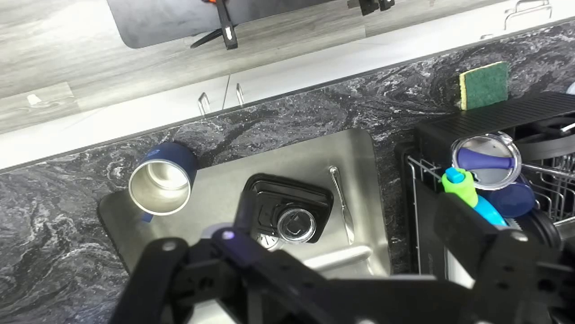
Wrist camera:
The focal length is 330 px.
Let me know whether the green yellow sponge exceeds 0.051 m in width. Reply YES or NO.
YES

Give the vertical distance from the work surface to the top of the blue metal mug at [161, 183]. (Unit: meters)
0.102

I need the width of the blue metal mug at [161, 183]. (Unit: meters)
0.114

